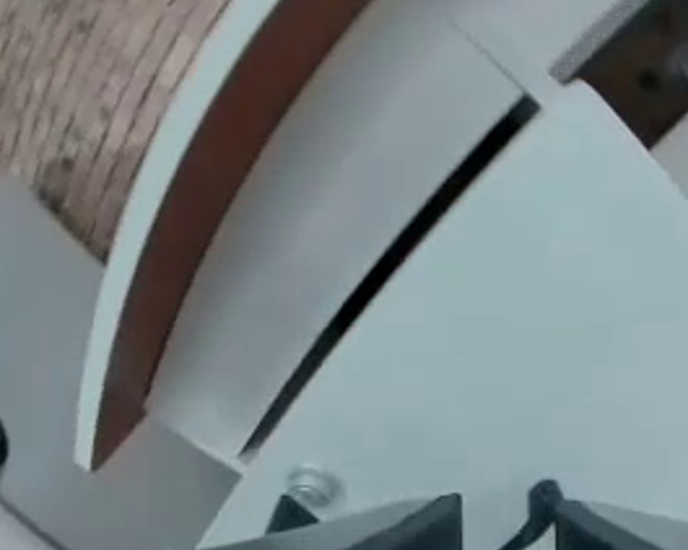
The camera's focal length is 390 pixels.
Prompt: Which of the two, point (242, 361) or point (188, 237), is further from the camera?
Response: Seen from the camera, of point (242, 361) and point (188, 237) the further one is point (242, 361).

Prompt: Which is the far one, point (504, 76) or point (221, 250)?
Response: Given point (504, 76) and point (221, 250), the farther one from the lens is point (221, 250).

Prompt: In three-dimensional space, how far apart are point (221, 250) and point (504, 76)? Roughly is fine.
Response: Measured point to point, point (221, 250) and point (504, 76) are 162 millimeters apart.

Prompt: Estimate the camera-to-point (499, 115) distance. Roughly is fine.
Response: Relative to the camera, point (499, 115) sits at a depth of 160 millimeters.

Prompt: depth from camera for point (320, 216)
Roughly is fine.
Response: Point (320, 216) lies at roughly 200 millimeters from the camera.

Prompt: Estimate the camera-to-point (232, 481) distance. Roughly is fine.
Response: Seen from the camera, point (232, 481) lies at a depth of 642 millimeters.

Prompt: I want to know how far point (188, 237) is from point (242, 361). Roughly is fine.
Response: A string stretched from point (188, 237) to point (242, 361) would measure 90 millimeters.

